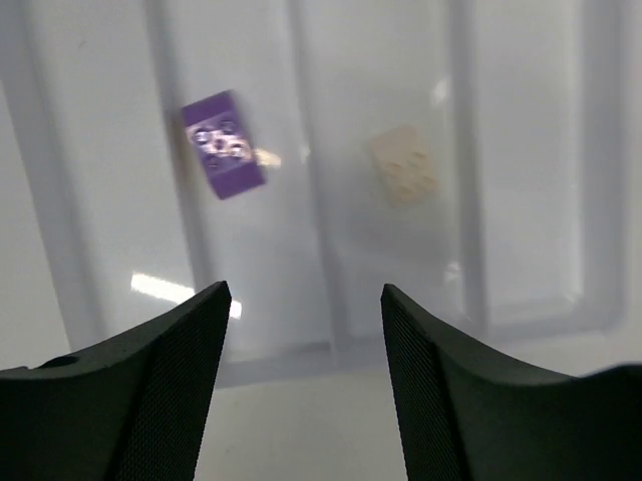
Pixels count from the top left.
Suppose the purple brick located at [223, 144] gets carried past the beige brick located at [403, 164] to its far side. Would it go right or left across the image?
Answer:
Right
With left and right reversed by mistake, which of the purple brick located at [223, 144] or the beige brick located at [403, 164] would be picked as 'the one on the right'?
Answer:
The purple brick
